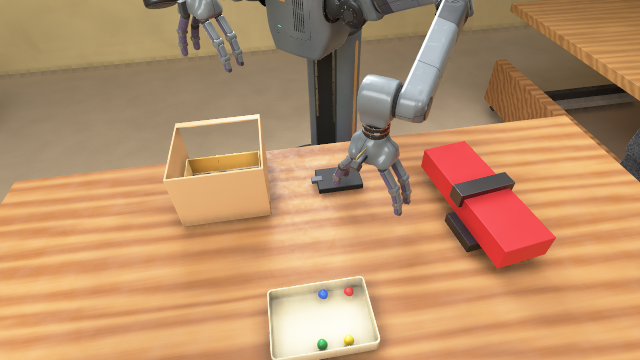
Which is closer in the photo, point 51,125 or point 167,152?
point 167,152

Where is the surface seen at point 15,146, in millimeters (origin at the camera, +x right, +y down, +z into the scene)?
(-2183, -240, 2668)

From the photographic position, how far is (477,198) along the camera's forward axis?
2.775ft

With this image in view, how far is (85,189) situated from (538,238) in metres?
1.134

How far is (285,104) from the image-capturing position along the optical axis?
2965mm

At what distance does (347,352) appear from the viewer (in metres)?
0.682

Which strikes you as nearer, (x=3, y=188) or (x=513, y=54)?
(x=3, y=188)

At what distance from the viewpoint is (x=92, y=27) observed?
3301mm

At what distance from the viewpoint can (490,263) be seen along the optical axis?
82.5 cm

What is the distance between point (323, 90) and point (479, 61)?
2.335 metres

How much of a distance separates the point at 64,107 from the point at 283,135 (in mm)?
1870

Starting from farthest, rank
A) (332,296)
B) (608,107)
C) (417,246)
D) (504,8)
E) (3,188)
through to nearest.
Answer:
(504,8) → (608,107) → (3,188) → (417,246) → (332,296)

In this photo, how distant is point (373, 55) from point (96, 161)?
249.9cm

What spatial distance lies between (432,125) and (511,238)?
2.057 meters

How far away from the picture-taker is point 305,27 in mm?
1286

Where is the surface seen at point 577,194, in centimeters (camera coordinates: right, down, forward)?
(66.9, 3.8, 96.7)

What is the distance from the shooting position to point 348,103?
166.1 centimetres

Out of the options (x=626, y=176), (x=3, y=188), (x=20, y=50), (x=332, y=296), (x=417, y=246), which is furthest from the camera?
(x=20, y=50)

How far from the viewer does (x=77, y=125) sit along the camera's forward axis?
283.6 centimetres

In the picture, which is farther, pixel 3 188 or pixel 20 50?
pixel 20 50

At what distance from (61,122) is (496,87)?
322.9 centimetres

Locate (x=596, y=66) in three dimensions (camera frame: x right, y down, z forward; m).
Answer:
(1.319, -0.541, 1.774)

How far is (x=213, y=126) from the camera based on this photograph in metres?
2.776
